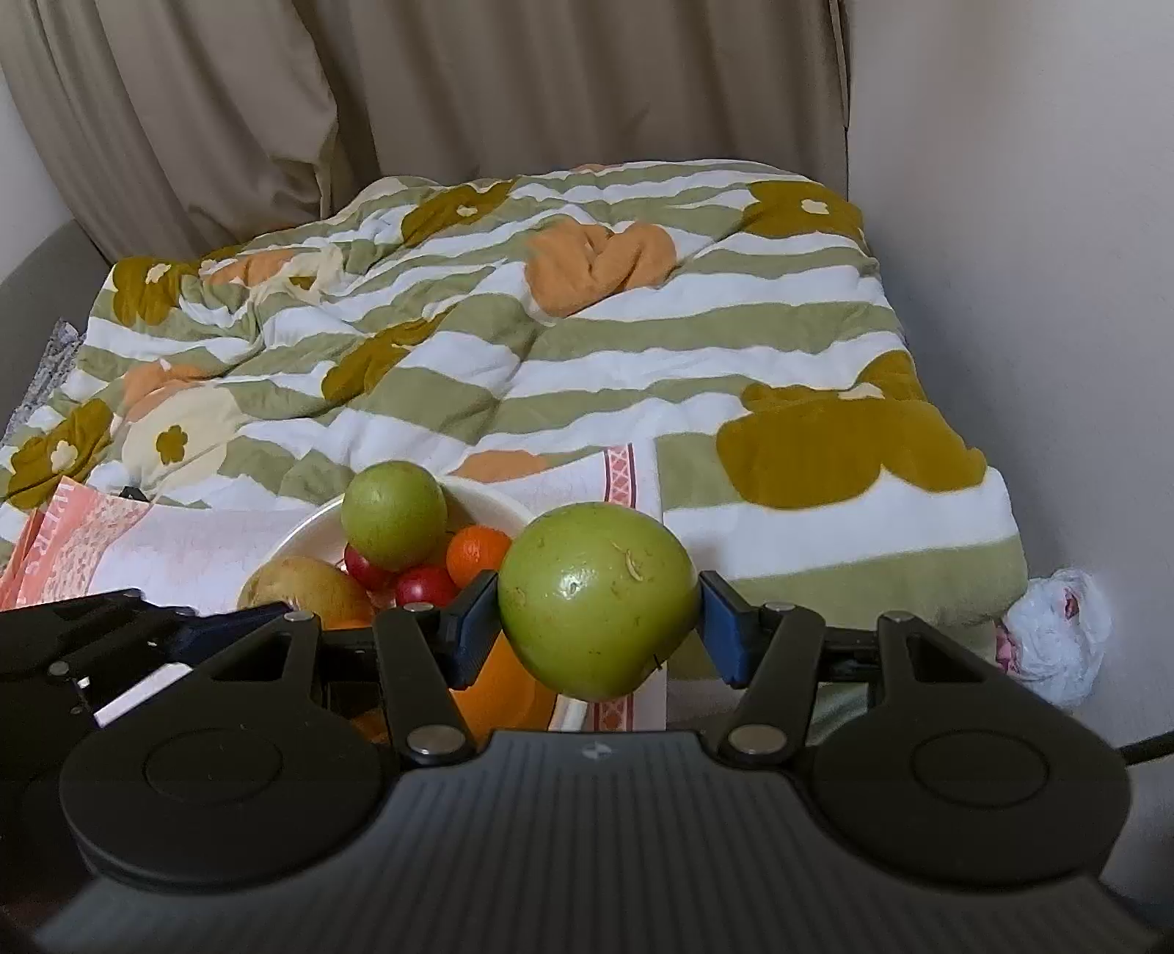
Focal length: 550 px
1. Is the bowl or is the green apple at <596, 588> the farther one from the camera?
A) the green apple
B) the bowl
B)
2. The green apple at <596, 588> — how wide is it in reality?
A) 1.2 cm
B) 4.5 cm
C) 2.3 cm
B)
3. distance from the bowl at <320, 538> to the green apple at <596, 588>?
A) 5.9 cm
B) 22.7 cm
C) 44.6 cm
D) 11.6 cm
B)
